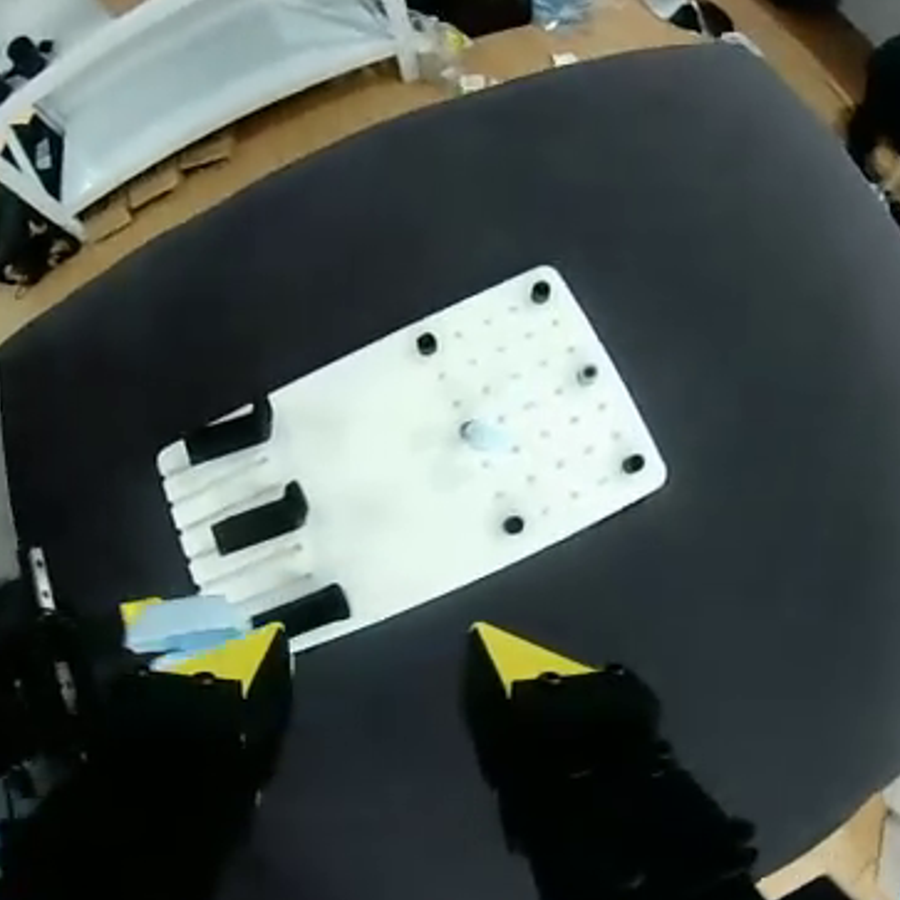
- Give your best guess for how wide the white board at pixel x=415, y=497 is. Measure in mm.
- 157 mm.
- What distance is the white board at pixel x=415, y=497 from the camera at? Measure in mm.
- 307 mm.
